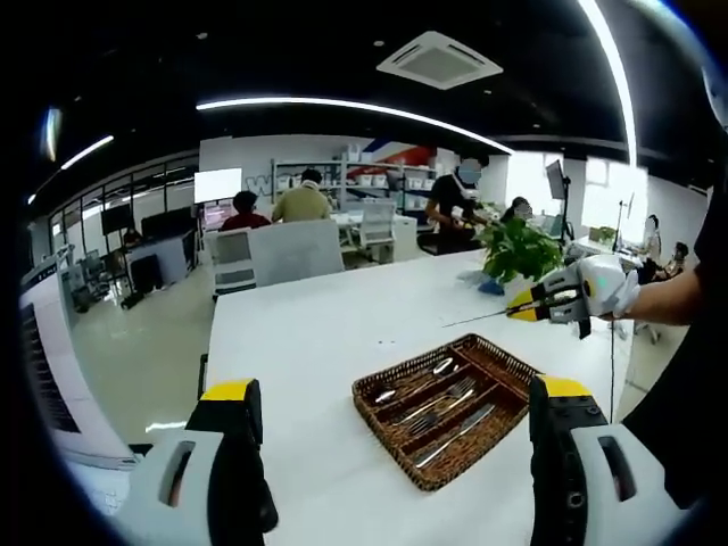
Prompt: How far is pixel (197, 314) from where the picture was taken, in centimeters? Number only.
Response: 211.3

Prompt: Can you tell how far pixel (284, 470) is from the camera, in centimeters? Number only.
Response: 27.1

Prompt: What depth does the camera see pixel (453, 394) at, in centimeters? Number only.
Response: 44.9

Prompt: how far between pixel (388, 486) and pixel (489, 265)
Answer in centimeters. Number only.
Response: 78.2

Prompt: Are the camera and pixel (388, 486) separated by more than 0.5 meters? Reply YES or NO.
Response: NO

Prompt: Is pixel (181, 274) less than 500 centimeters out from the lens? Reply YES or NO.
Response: YES

